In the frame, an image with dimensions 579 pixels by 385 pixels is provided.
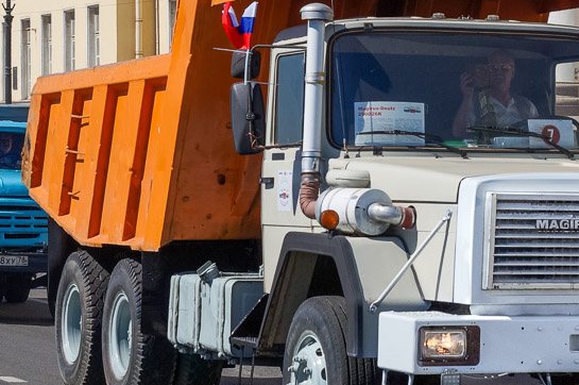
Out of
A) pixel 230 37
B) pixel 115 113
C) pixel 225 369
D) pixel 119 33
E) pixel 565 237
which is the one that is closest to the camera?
pixel 565 237

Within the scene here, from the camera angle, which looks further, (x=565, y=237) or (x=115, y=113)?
(x=115, y=113)

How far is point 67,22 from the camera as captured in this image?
189 feet

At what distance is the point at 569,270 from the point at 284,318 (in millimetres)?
1889

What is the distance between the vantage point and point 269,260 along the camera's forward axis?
34.8 feet

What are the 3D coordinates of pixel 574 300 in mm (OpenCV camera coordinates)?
(1335, 507, 8706)

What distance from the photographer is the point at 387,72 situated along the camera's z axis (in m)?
9.76

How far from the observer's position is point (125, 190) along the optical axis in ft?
40.5

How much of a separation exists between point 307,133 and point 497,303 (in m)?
1.60

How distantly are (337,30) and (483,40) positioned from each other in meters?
0.79

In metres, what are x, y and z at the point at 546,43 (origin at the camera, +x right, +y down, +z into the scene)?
(1.40, -0.81, 10.04)

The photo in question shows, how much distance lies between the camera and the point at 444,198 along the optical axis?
8.83m

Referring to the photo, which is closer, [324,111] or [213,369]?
[324,111]

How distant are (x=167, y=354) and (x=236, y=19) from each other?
2.35 m

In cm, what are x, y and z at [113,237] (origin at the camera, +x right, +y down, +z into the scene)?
(-117, 30, 1254)

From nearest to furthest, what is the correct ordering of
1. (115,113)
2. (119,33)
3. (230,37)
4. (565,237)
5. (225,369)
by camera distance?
(565,237)
(230,37)
(115,113)
(225,369)
(119,33)

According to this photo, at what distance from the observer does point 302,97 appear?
32.8ft

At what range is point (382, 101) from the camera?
970cm

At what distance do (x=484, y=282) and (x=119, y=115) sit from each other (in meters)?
4.77

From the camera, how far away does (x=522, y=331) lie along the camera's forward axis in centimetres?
852

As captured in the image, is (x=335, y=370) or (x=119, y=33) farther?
(x=119, y=33)

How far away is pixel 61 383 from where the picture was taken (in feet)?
45.0

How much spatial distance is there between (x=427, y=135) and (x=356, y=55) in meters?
0.58
